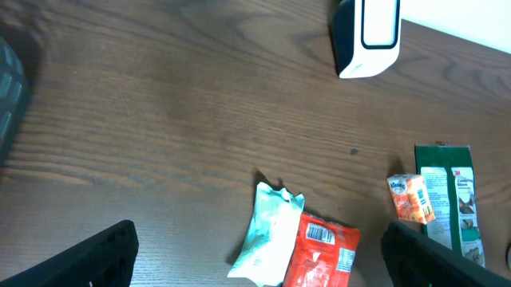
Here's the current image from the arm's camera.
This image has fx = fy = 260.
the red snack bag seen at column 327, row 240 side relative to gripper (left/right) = Right
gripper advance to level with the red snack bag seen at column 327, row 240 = 197 mm
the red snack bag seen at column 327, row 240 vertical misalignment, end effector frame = Down 211 mm
